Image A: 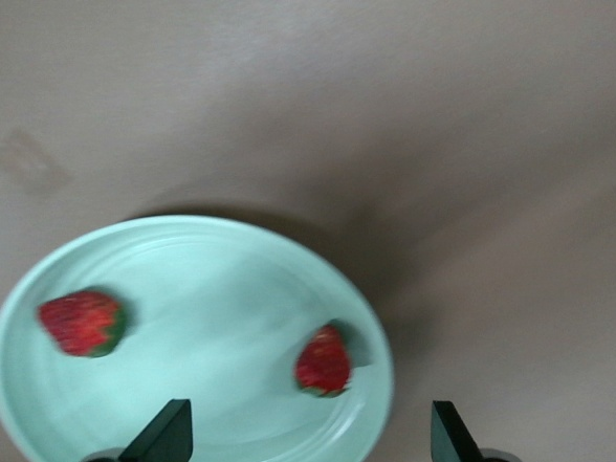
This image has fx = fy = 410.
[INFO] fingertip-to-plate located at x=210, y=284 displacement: left: 0.06 m, up: 0.04 m, forward: 0.05 m
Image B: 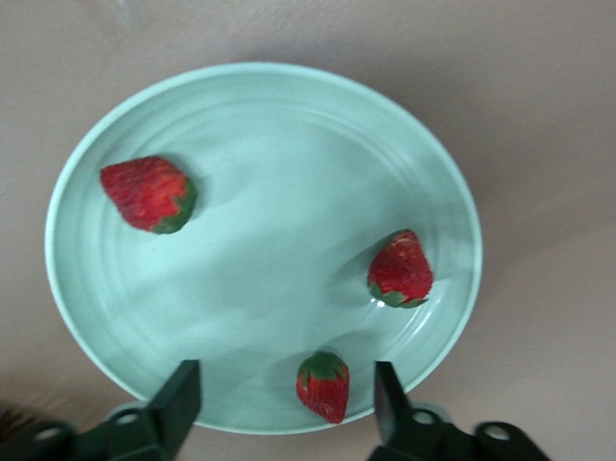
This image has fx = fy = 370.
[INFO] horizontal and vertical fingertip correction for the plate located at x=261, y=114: left: 0.01 m, up: 0.11 m
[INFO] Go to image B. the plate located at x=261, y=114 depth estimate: 0.16 m
